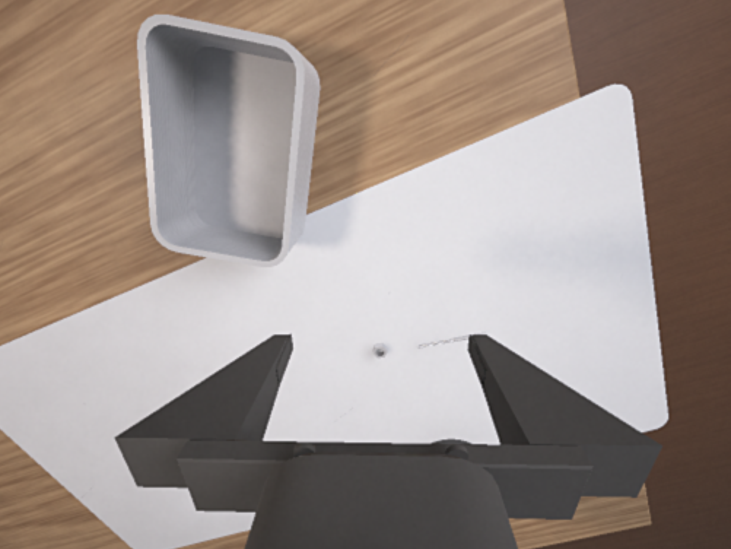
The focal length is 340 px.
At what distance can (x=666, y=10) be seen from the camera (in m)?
0.935

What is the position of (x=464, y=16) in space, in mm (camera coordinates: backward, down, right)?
(-226, -171, 66)

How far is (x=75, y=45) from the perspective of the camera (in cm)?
24.0

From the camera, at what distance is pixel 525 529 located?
16.99 inches

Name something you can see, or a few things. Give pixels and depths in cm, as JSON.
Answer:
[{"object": "nut", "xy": [380, 354], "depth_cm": 32.9}, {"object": "bin", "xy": [226, 139], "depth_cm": 25.8}]

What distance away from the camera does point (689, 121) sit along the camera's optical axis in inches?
40.90

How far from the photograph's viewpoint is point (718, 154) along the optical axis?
107.1 cm

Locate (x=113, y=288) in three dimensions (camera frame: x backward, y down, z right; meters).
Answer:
(-0.315, 0.013, -0.234)

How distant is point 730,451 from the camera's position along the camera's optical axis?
1558mm

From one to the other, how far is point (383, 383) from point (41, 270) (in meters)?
0.336

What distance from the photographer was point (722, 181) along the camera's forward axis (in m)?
1.103

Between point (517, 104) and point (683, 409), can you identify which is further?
point (683, 409)

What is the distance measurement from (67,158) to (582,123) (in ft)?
1.301

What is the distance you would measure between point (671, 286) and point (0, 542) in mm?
1844

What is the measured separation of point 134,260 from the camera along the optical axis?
303 mm

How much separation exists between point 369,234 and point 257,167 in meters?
0.103

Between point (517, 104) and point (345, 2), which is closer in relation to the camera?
point (345, 2)

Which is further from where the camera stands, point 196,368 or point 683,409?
point 683,409
